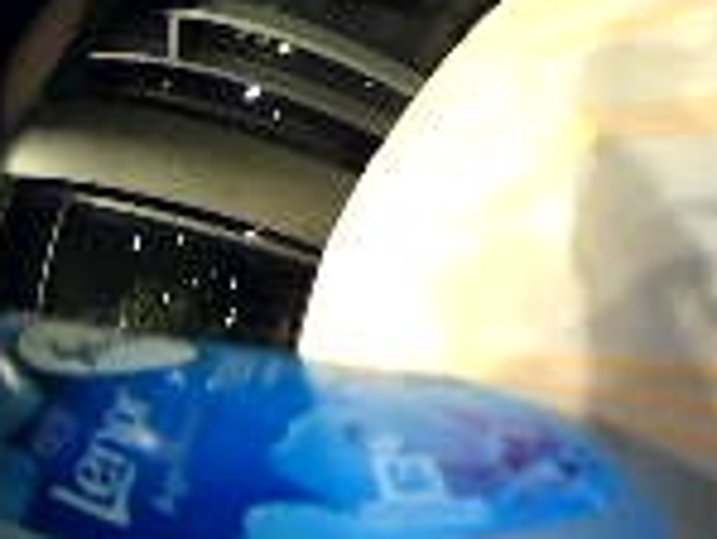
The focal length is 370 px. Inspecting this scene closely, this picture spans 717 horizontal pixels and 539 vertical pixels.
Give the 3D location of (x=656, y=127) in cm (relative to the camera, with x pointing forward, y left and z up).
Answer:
(8.3, -8.0, 4.9)

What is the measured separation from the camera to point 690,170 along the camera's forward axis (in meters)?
0.07

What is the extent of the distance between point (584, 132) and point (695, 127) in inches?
1.90

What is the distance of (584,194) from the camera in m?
0.10

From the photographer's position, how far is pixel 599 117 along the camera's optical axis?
111mm

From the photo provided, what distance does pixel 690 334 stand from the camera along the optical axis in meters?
0.05

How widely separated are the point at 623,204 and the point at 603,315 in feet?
0.11

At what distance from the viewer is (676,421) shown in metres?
0.05

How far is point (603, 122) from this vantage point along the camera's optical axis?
108 millimetres

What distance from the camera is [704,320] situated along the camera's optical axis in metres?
0.05

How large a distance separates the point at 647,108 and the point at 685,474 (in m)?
0.11

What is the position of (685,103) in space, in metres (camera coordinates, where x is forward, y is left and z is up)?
(0.075, -0.084, 0.057)

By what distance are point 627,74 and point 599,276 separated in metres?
0.08

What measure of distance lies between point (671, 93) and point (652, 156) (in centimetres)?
2.6

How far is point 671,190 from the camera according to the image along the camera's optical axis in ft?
0.23

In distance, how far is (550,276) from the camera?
10.6cm

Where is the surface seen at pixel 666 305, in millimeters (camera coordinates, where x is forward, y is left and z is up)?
(61, -66, -4)

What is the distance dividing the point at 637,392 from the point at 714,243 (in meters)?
0.04
